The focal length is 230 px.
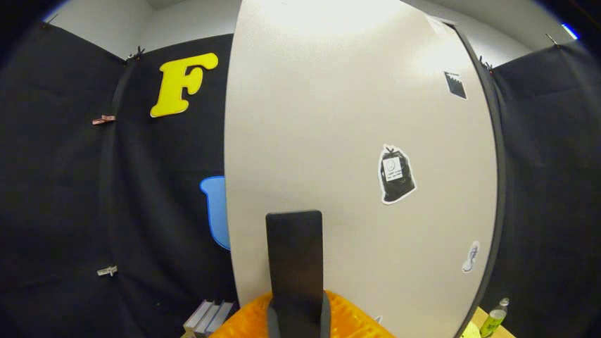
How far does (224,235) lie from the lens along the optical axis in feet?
2.31

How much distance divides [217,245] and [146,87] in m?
0.79

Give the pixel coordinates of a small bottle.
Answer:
(494, 320)

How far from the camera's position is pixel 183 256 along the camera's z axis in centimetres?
70.4

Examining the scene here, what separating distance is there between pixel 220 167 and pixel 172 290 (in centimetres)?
59.1

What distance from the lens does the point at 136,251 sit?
0.67m

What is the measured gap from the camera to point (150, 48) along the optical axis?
762mm

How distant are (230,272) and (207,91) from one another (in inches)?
29.43

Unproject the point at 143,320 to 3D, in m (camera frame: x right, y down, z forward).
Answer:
(-0.682, 0.700, 0.588)

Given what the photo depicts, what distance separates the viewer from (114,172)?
0.70m

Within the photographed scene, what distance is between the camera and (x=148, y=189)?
71.3cm

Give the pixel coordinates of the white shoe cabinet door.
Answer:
(340,108)

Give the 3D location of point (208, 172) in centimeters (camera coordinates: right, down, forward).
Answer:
(-31.1, 0.6, 74.1)

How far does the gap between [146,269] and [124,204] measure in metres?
0.30

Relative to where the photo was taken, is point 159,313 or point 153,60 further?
point 153,60

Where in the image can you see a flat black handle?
(294, 249)

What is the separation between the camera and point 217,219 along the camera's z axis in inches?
28.11

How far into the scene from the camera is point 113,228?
659 mm
